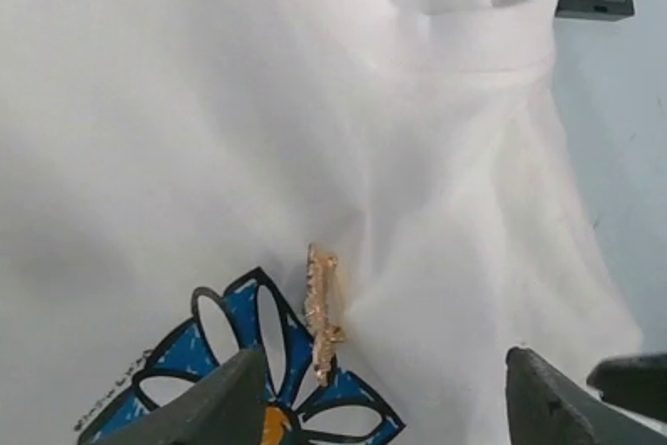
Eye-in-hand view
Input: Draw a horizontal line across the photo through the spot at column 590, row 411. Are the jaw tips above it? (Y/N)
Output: Y
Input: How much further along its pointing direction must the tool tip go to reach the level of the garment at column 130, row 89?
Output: approx. 2.5 inches
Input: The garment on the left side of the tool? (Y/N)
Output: Y
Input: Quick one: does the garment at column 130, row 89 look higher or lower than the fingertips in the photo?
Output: higher
